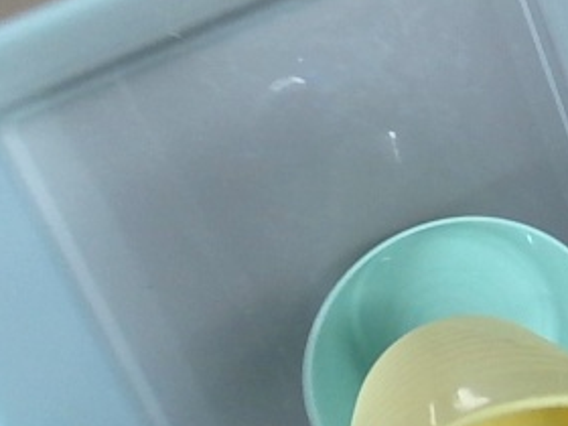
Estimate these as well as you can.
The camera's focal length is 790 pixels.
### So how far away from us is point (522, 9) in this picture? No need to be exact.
approximately 311 mm

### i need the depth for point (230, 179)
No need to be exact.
approximately 332 mm

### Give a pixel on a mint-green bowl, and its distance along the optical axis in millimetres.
(467, 266), 317 mm

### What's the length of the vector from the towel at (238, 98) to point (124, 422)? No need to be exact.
not visible

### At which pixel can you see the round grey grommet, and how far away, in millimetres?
not in frame

